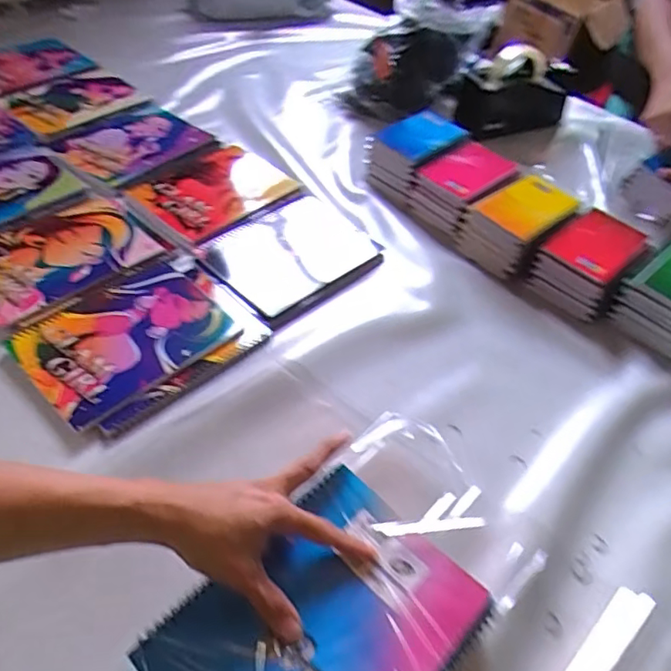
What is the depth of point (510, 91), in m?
0.895
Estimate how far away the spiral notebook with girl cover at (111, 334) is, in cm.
59.1
